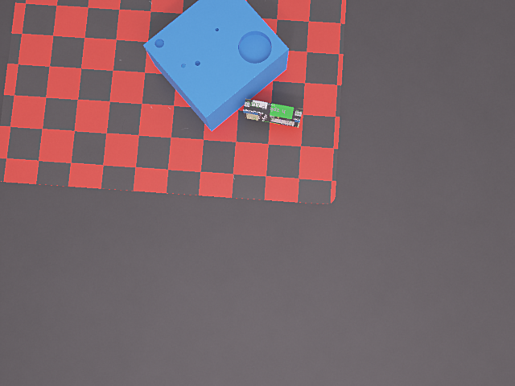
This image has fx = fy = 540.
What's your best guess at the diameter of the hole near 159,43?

1 cm

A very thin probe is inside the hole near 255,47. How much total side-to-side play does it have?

4 cm

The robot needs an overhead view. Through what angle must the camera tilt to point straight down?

6 degrees

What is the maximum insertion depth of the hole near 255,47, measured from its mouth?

1 cm

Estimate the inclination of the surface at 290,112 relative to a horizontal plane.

0 degrees

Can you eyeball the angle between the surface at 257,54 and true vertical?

90 degrees

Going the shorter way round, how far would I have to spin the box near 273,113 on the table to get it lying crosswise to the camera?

11 degrees

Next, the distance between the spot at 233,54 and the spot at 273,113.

9 cm

